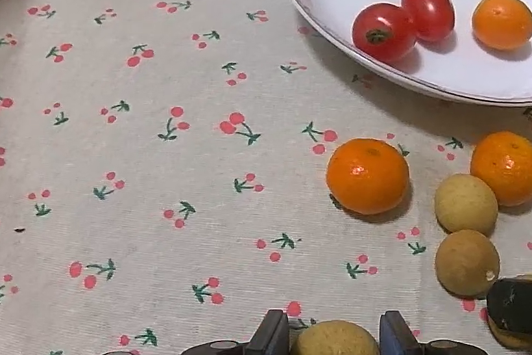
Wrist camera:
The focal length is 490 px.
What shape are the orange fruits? Round, slightly flattened
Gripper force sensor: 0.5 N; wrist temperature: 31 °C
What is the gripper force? 0.5 N
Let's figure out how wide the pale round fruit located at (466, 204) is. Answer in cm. 2.8
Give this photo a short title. Fruit on a Patterned Cloth
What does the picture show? A gripper is at a pale brown round item on a cherry-patterned cloth, with orange fruits, other round items and a white plate of red and orange produce nearby.
